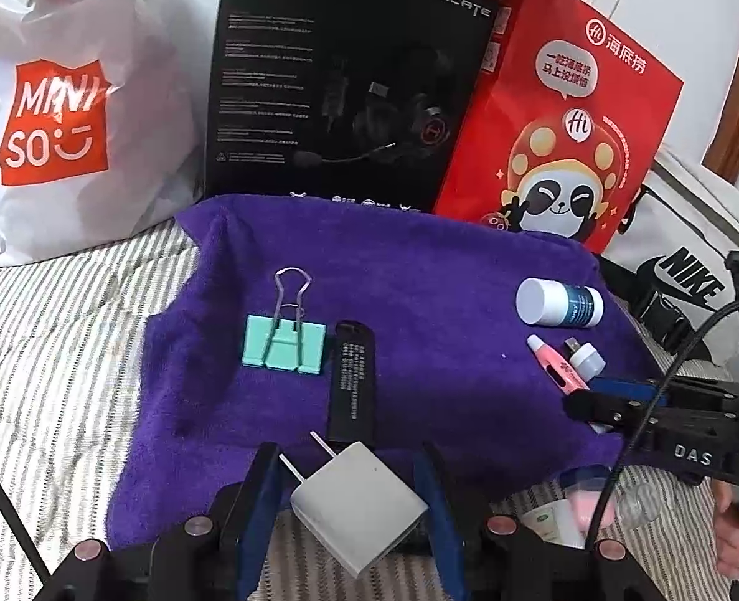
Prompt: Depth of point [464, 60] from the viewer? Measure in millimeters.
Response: 259 millimetres

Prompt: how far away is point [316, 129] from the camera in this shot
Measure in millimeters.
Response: 281 millimetres

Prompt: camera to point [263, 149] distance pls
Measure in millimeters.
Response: 282 millimetres

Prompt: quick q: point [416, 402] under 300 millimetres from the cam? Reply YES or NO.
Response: YES

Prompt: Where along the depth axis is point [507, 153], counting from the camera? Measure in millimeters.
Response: 306 millimetres

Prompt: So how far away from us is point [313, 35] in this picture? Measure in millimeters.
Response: 229 millimetres

